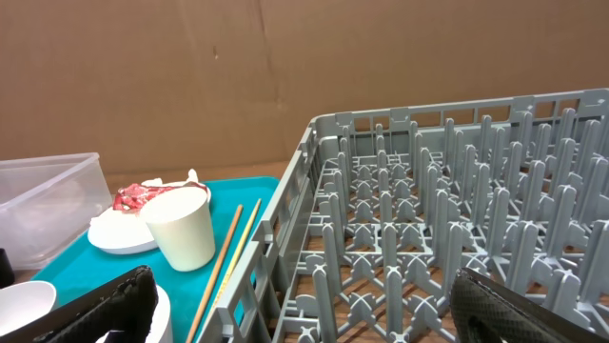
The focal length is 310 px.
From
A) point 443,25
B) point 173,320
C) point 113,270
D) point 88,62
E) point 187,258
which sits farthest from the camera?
point 88,62

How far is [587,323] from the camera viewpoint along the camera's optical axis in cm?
23.0

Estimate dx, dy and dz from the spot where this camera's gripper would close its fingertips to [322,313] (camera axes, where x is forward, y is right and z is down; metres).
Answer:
(0.147, 0.016, 0.078)

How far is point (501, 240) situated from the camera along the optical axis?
0.301m

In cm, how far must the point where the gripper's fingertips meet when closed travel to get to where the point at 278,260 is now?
21.3

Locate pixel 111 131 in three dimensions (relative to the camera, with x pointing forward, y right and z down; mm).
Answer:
(697, -432, -89)

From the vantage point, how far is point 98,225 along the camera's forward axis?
0.484m

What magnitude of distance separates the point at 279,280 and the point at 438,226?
0.546 ft

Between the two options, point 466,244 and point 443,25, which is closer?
point 466,244

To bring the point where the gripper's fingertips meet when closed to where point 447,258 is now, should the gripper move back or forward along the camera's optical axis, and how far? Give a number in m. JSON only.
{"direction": "forward", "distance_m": 0.166}

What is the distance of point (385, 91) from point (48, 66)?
27.71 inches

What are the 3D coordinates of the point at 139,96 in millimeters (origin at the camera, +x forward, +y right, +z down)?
(647, -342, -154)

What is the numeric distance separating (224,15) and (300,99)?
0.660ft

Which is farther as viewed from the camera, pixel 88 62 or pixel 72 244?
pixel 88 62

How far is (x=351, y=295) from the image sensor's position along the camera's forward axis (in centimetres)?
27.9

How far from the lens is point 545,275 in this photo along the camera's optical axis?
0.271 meters

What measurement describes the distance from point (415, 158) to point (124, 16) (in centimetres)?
58.8

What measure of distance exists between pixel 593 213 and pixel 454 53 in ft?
1.032

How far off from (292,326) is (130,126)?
598mm

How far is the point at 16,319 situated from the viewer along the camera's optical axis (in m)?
0.328

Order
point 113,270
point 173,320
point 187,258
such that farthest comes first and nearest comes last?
point 113,270, point 187,258, point 173,320

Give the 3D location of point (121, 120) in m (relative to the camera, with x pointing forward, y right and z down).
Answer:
(0.680, -0.400, -0.110)

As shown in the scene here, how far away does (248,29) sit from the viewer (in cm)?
55.5

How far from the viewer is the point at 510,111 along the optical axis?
0.490m

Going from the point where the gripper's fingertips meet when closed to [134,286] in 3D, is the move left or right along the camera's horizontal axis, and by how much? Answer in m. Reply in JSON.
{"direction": "left", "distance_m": 0.046}

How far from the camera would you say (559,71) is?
0.514m

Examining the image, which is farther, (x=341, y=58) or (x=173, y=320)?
(x=341, y=58)
